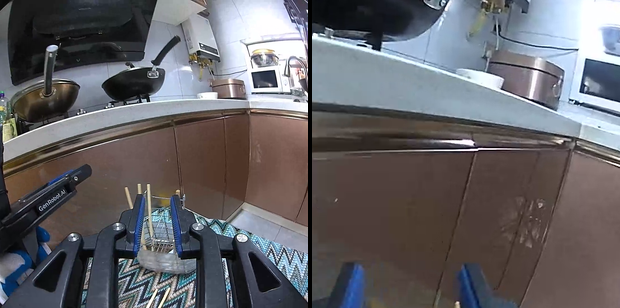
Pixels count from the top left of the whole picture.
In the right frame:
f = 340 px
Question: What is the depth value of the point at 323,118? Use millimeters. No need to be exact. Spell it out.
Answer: Two hundred twenty-nine millimetres

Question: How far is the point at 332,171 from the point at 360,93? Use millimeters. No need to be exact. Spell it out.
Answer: Sixty-four millimetres

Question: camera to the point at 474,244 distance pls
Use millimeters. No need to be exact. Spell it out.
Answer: Five hundred forty-three millimetres

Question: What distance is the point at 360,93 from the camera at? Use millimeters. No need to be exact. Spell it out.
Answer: Two hundred forty-seven millimetres

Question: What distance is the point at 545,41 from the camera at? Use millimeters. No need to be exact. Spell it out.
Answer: One thousand five hundred sixty-one millimetres

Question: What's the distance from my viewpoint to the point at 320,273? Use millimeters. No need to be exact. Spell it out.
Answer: Two hundred sixty-five millimetres

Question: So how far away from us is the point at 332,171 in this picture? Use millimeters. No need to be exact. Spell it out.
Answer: Two hundred fifty-one millimetres

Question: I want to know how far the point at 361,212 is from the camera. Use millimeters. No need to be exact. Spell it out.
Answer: Two hundred ninety-two millimetres

